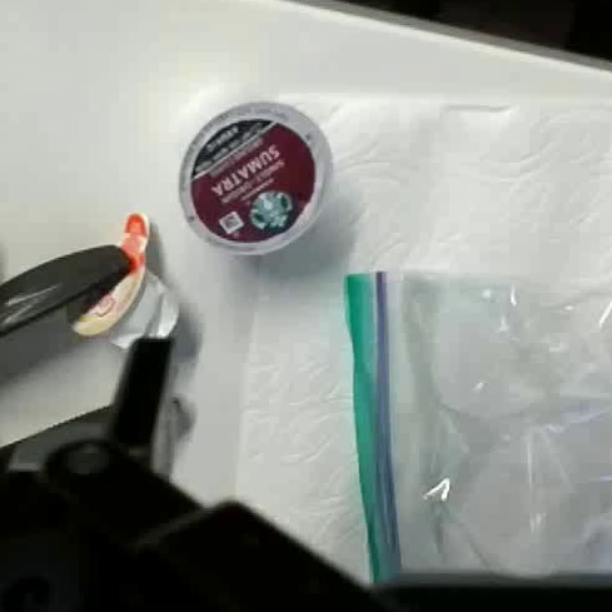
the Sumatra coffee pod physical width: 4.7 cm
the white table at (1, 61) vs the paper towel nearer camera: The white table
